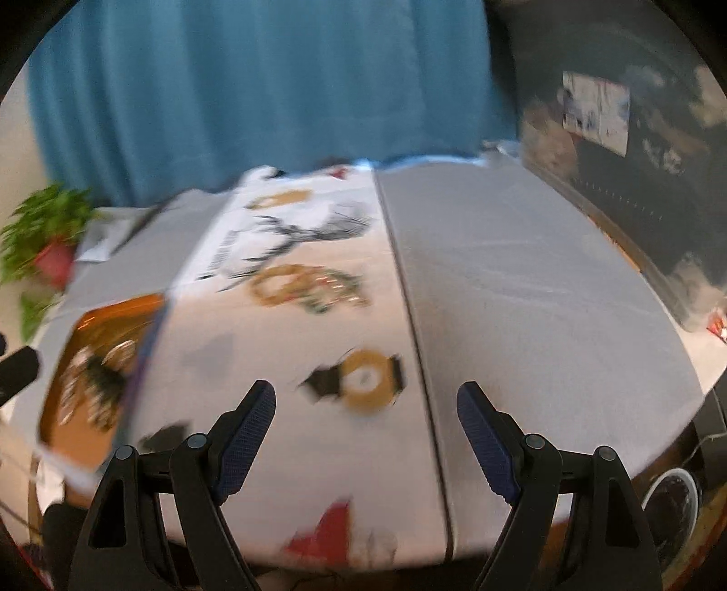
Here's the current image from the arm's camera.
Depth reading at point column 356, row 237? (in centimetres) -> 35.0
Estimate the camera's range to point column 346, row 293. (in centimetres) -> 28.0
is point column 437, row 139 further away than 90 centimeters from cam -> Nope.
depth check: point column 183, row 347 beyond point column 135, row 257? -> Nope.
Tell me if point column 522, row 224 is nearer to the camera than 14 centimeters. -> Nope.
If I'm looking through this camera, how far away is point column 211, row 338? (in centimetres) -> 25.7
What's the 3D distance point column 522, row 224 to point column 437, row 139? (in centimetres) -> 29.7
